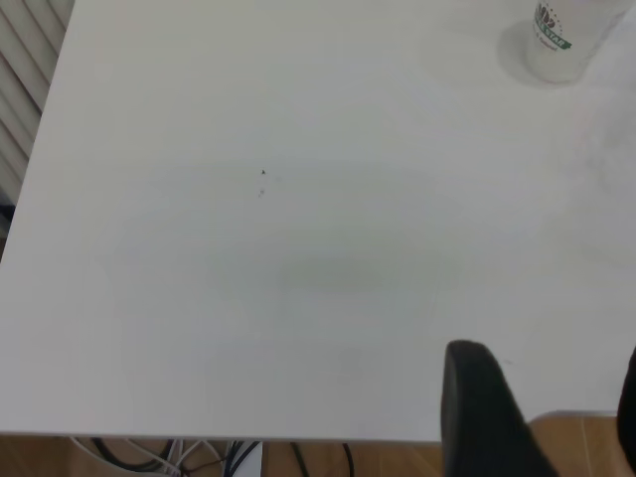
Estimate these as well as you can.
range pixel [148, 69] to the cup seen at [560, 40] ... 39.3 cm.
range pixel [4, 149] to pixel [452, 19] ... 66.7 cm.
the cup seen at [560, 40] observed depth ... 54.1 cm.
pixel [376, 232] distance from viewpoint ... 53.6 cm.
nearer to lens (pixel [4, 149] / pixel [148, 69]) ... Pixel [148, 69].
